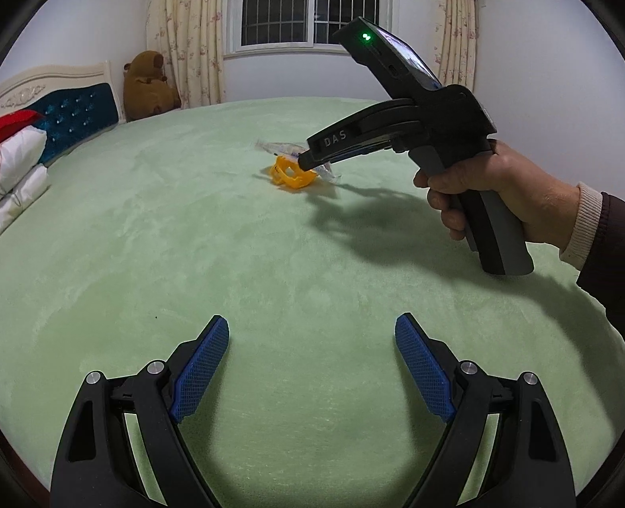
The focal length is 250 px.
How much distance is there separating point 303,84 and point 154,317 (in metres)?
2.160

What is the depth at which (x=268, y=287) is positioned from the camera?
15.2cm

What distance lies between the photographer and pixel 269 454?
0.250 ft

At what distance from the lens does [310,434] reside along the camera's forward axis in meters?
0.085

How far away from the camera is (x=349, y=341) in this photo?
12.3 cm

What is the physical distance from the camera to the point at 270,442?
0.265 ft

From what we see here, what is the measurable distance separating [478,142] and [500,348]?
123 millimetres

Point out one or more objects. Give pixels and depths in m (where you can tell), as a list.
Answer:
- wrapper (279,148)
- bed cover (191,235): 0.192 m

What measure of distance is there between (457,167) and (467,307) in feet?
0.290

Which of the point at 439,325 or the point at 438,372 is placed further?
the point at 439,325

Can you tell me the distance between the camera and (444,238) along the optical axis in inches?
7.50

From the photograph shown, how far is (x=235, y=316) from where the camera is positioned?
13.3 centimetres

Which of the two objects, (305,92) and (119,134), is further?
(305,92)

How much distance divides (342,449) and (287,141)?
44.0 cm

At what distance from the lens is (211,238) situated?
0.191m

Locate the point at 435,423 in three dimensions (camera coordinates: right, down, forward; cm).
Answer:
(5.8, 7.9, 8.3)

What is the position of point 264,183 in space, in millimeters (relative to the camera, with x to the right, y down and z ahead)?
(-54, -80, 266)

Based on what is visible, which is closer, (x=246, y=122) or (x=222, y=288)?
(x=222, y=288)
